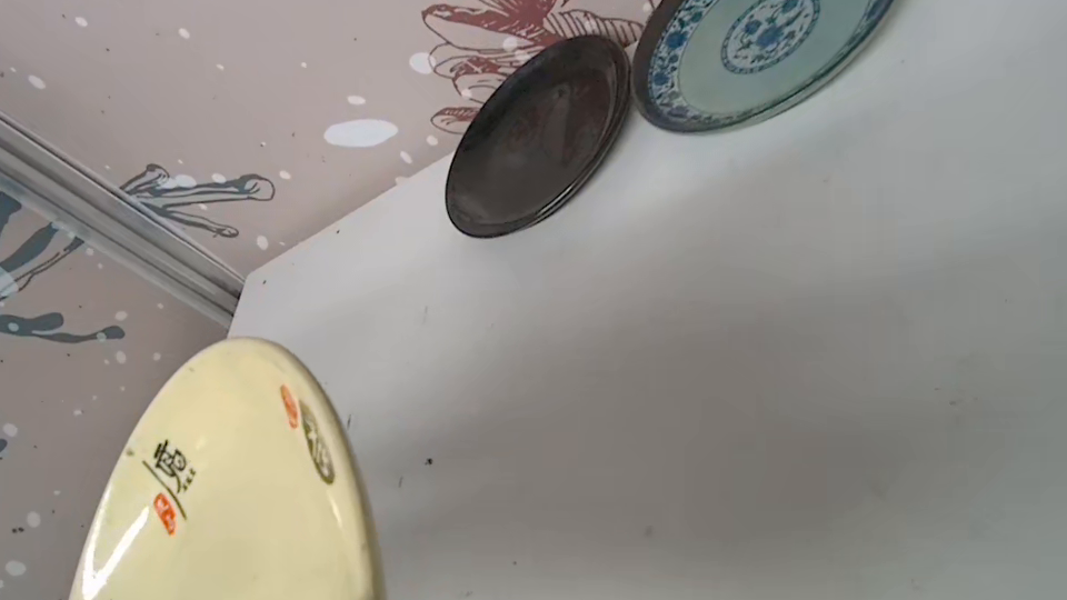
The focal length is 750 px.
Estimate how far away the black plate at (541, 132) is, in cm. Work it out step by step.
Physical size ≈ 14.8 cm
Opposite edges: (471, 236), (608, 38)
Size in the image = √((608 - 471)² + (236 - 38)²) = 241 px
Depth = focal length × physical size / size in the image = 750 × 14.8 / 241 = 46.1 cm
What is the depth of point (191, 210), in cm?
73.0
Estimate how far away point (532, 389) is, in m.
0.409
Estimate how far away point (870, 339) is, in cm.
29.4
